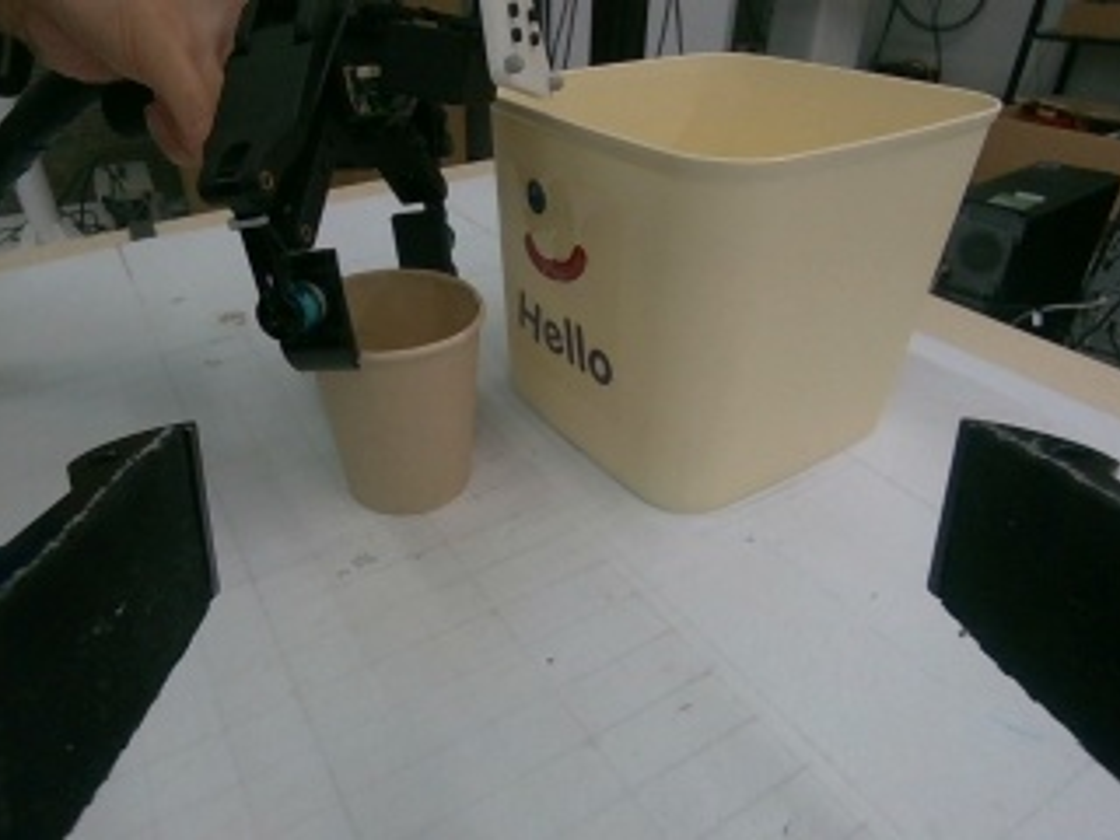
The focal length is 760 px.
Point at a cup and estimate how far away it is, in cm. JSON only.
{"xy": [400, 404], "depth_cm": 27.7}
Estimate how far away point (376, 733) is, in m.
0.23
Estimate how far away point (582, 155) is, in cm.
26.8
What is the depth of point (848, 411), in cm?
32.5
